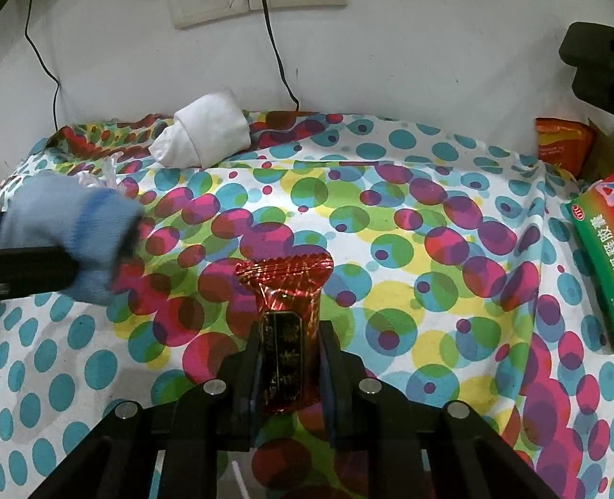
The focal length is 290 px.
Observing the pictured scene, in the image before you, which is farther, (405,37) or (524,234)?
(405,37)

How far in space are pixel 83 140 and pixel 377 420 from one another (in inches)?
18.42

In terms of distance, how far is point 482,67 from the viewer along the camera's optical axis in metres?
0.18

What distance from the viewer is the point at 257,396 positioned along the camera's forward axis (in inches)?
3.00

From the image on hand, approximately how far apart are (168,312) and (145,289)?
0.082 ft

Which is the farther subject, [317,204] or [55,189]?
[317,204]

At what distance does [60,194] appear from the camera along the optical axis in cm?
8.7

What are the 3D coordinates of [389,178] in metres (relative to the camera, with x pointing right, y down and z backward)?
(0.057, -0.049, -0.195)

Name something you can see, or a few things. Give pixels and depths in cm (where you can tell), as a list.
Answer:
- black stand (602,57)
- red foil snack packet (288,314): 9.5 cm

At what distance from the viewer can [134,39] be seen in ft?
0.73

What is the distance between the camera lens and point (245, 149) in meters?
0.24

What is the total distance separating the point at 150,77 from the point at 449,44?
30.9 cm

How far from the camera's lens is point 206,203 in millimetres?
195

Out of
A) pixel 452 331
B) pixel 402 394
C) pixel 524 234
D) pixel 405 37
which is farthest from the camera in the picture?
pixel 405 37

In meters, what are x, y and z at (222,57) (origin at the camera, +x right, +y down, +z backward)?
(-0.080, -0.189, -0.235)

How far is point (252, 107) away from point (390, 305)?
0.24 m

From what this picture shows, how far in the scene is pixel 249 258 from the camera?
0.16 m

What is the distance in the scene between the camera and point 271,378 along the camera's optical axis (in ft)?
0.32
